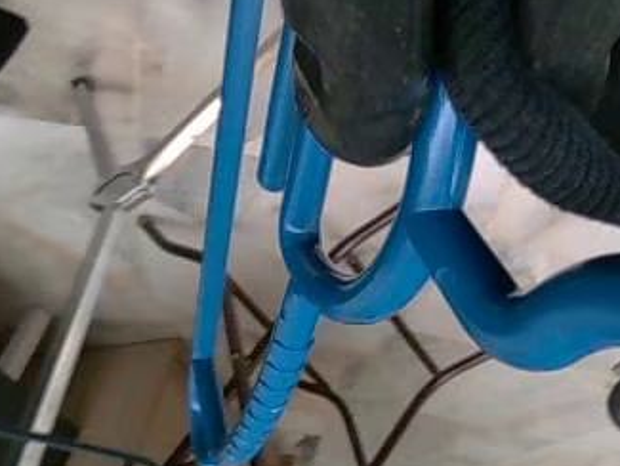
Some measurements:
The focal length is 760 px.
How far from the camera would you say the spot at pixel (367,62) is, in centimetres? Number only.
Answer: 6.9
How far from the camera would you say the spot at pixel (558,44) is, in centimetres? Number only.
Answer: 6.3
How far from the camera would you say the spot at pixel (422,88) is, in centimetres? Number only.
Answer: 7.4
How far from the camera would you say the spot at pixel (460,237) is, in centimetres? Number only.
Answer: 8.6
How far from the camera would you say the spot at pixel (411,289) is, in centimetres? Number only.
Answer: 10.1
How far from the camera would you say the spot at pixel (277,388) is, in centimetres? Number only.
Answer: 16.2
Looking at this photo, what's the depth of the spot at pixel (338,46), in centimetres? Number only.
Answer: 6.8
